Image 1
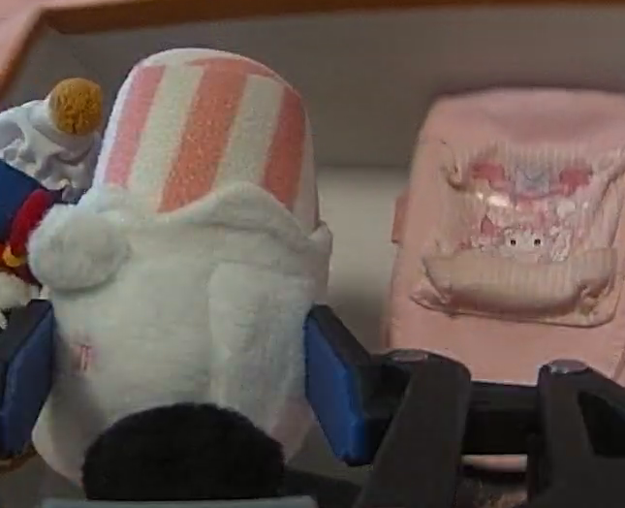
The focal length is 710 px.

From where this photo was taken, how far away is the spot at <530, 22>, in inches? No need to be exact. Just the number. 8
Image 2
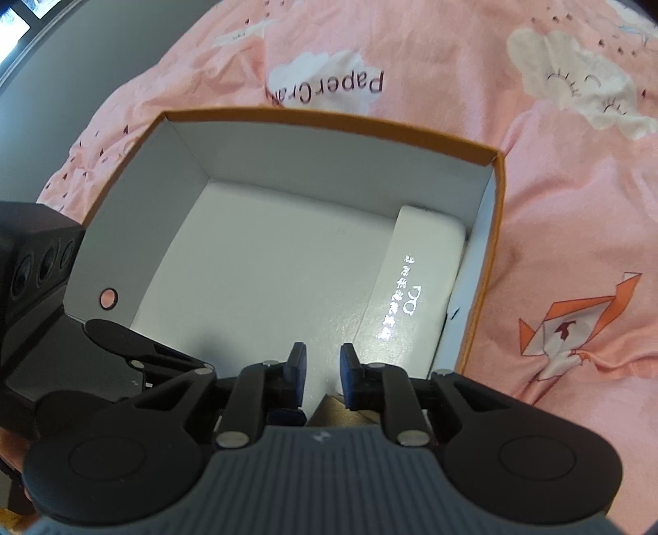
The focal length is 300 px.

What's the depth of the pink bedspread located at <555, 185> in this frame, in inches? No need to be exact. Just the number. 7
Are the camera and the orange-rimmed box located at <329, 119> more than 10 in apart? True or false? False.
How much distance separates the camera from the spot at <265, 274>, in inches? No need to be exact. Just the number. 11
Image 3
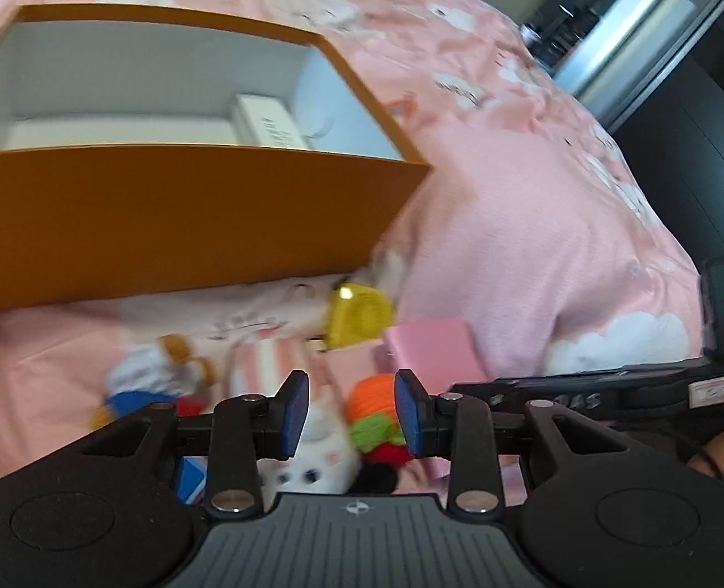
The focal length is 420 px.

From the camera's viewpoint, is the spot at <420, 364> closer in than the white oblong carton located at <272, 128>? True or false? True.
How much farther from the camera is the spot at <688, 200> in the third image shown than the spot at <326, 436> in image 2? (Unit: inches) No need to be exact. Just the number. 55
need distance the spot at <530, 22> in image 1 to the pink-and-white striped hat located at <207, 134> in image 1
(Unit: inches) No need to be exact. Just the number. 5
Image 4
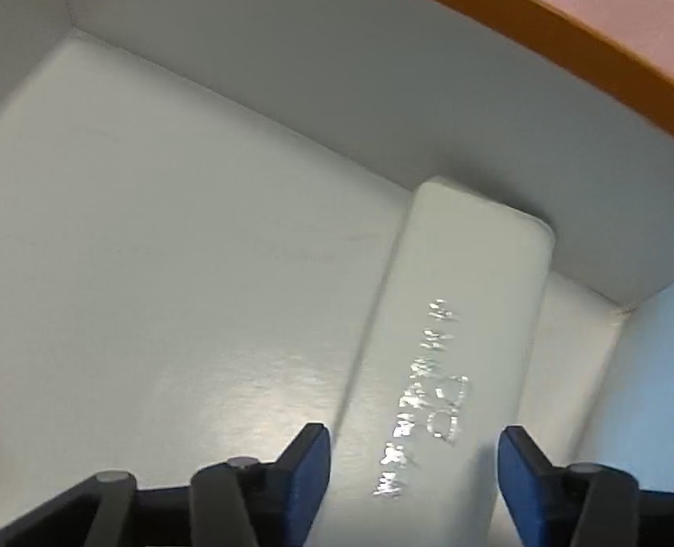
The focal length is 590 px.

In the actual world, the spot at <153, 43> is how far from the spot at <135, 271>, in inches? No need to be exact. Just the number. 4
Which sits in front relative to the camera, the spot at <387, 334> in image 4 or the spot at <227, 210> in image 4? spot at <387, 334> in image 4
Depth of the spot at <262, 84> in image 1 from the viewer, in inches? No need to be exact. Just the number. 6
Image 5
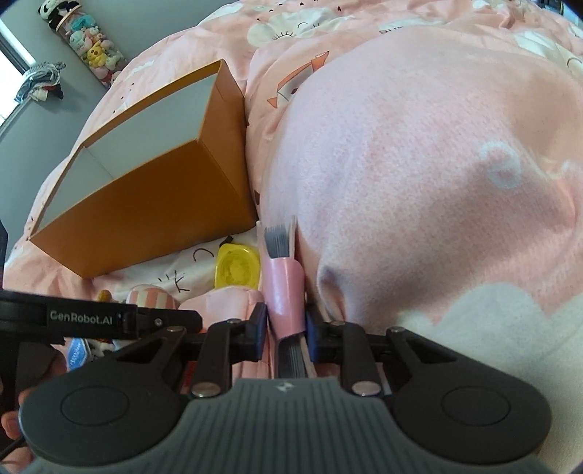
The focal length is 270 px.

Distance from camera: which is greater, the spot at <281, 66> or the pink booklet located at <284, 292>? spot at <281, 66>
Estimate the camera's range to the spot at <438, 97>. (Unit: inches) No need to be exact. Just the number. 3
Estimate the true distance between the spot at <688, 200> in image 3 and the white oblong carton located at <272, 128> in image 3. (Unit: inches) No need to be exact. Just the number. 78
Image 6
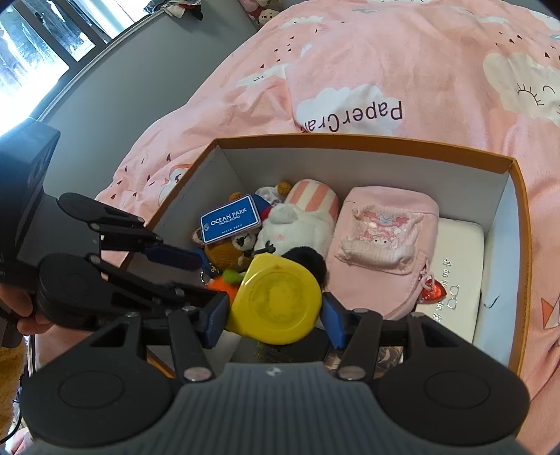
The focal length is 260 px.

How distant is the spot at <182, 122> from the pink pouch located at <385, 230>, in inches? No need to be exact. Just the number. 17
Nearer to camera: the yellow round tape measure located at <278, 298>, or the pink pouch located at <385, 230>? yellow round tape measure
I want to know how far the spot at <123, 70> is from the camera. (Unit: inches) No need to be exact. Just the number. 40
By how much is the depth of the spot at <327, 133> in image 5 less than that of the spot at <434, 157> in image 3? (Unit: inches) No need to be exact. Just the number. 9
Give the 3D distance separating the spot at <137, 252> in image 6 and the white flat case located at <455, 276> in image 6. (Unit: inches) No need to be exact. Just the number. 11
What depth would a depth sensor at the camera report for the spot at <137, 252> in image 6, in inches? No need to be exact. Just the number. 9
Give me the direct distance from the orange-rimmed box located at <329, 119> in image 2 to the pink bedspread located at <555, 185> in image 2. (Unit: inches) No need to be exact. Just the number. 7
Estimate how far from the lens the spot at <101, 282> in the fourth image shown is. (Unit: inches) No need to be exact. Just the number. 9
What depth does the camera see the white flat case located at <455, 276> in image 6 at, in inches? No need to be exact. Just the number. 7
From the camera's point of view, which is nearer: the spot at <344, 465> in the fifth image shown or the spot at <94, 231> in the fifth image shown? spot at <344, 465> in the fifth image shown
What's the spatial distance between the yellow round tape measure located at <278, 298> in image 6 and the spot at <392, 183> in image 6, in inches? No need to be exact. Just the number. 6
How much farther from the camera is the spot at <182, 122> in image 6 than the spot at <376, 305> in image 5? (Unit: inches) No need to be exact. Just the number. 14
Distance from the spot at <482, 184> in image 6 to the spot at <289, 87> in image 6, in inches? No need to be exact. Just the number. 13
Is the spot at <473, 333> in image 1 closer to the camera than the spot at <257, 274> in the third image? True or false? True.
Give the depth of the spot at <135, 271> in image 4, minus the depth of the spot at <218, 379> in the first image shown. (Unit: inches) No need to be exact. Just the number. 4
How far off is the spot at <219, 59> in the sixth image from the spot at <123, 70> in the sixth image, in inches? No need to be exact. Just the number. 26
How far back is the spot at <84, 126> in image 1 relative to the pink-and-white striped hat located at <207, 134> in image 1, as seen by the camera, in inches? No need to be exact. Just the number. 2
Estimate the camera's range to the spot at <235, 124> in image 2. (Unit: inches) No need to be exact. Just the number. 9
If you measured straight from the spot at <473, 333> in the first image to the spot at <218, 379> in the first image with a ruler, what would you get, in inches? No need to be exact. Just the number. 4
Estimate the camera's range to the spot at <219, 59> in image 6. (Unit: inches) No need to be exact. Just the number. 56
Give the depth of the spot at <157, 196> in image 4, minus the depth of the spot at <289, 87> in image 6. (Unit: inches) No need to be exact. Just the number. -5
